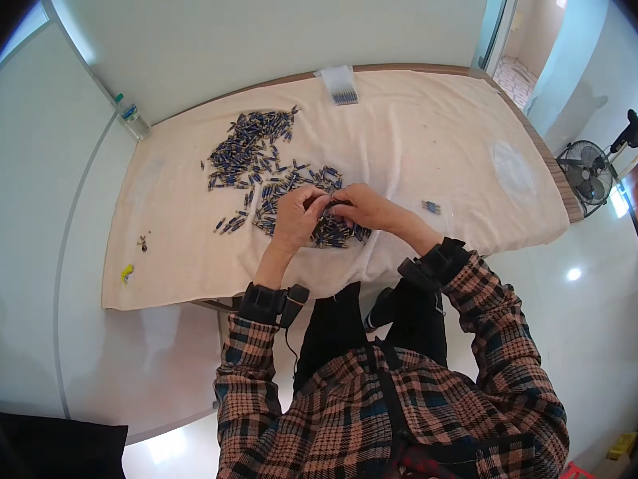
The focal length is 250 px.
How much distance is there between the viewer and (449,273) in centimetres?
30.5

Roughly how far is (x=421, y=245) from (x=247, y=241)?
1.031ft

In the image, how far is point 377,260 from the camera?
428 mm

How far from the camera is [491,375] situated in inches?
8.45

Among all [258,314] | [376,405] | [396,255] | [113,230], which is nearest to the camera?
[376,405]

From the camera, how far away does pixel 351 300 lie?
69.1 cm

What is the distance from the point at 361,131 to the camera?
54.4cm

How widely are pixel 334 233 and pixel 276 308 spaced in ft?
0.569

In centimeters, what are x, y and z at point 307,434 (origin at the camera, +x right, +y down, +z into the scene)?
(-1.6, 23.4, 22.6)

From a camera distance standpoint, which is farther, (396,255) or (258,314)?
(396,255)

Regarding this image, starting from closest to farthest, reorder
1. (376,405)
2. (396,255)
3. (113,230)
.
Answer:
(376,405) → (396,255) → (113,230)

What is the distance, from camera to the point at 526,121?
1.731ft

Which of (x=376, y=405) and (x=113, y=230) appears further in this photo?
(x=113, y=230)

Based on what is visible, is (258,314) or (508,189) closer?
(258,314)

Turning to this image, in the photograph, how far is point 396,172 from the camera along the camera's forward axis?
1.601 feet

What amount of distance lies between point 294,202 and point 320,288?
0.160 meters

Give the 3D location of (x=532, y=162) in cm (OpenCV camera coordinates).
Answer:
(58.6, -21.8, 45.8)

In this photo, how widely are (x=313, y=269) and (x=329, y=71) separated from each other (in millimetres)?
576

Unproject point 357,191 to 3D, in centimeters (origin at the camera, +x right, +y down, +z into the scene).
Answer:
(6.0, -7.4, 36.9)

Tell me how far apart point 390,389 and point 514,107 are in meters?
0.932

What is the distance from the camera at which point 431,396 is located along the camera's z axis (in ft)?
0.731

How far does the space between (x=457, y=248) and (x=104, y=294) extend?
2.734ft

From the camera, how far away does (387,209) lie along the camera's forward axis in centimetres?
34.0
